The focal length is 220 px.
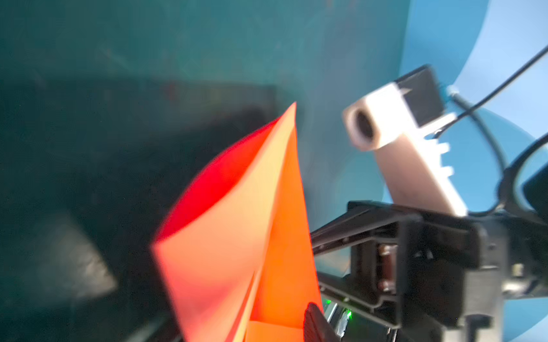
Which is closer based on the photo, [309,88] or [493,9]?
[309,88]

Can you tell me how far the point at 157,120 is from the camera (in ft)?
0.214

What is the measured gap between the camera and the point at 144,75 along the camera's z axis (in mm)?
60

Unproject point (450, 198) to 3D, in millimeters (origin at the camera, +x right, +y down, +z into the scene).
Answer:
(99, 15, 129)

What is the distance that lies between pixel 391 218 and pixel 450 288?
1.58 inches

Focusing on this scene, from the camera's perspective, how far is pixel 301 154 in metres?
0.150

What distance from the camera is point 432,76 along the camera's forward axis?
13.4 centimetres

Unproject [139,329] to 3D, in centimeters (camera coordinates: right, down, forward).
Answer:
(-4.8, 5.2, 7.2)

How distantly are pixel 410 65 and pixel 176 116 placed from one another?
0.457 meters

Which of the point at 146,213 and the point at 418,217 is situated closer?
the point at 146,213

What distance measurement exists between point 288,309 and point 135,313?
0.247 ft

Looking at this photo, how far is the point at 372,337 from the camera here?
72 millimetres

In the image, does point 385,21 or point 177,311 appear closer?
point 177,311

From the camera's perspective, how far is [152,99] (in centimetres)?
6.3

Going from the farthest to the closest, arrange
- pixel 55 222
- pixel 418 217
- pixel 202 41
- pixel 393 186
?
pixel 393 186
pixel 418 217
pixel 202 41
pixel 55 222

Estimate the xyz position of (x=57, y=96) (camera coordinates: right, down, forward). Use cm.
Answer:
(-4.9, -1.6, 4.6)

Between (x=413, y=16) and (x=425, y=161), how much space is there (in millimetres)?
363

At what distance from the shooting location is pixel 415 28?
1.255 ft

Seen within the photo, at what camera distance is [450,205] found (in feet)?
0.424

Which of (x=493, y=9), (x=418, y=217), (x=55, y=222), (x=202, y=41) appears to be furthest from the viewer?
(x=493, y=9)

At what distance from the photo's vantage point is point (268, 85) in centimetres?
10.5

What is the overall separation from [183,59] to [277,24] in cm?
5.5

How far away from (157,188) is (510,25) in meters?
0.502
